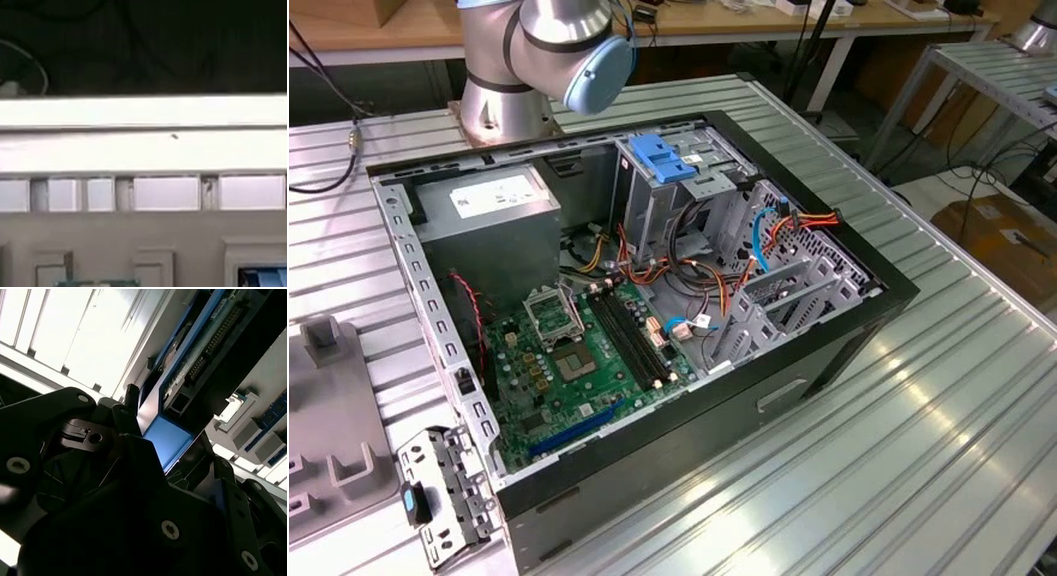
Work out how far the grey fixture tray @ [195, 247] is from the surface at [176, 27].
roughly 89.7 cm
Estimate the true distance between the surface at [85, 32] and the surface at [220, 3].
roughly 25.9 cm
Say whether the surface at [85, 32] sits closer to the lens than the grey fixture tray @ [195, 247] does.
nope
What is the distance between the camera and the surface at [176, 27]?
roughly 112.5 cm
What's the straight distance from the surface at [217, 160] over to the surface at [40, 240]?
roughly 8.8 cm
Determine whether the surface at [217, 160] is positioned at a distance of less than 10 cm from the camera.
nope
